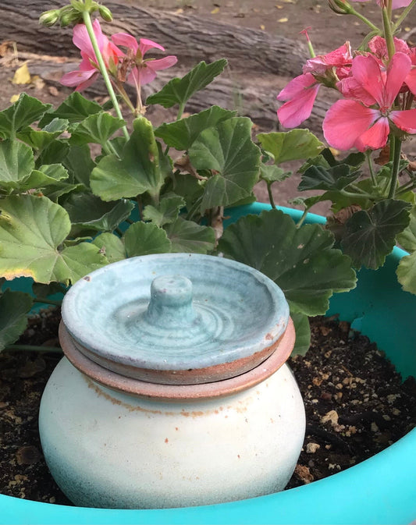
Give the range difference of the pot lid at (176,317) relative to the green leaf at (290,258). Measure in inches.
-5.9
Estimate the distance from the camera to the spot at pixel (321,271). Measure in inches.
25.9
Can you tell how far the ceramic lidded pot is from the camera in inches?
19.3
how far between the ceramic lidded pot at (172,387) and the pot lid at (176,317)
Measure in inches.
2.0
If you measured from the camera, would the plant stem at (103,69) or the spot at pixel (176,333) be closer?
spot at pixel (176,333)
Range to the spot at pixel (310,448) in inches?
25.3
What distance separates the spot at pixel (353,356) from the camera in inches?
29.5
